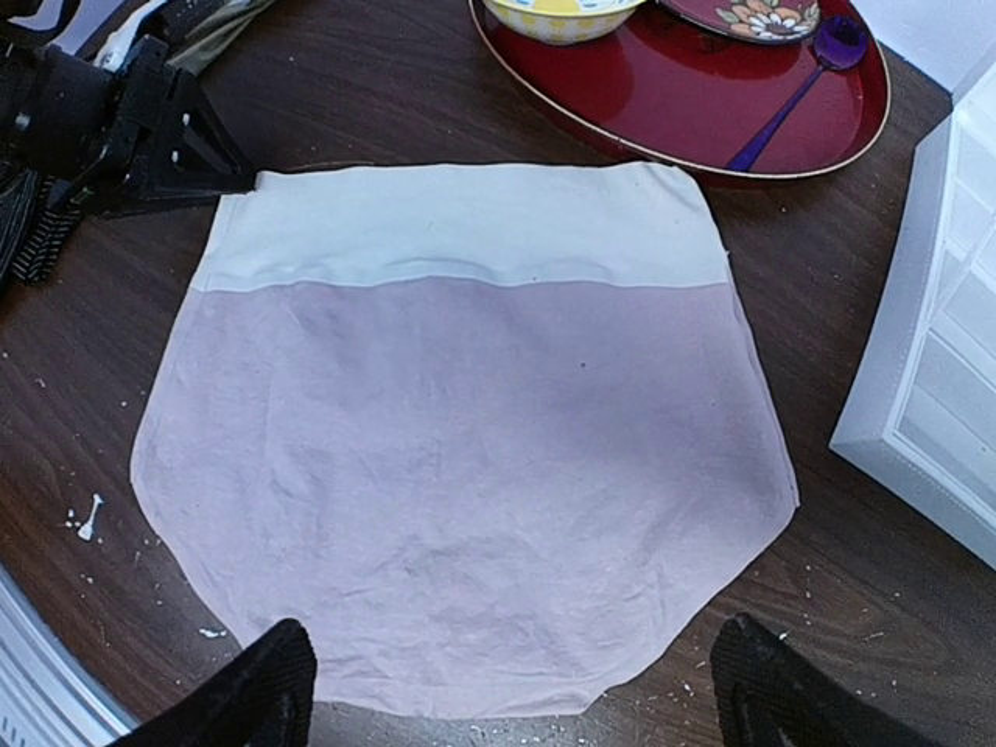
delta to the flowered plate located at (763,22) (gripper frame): right: 18.2 cm / up: 20.0 cm / forward: 30.1 cm
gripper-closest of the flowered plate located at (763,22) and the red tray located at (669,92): red tray
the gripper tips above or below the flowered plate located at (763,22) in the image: below
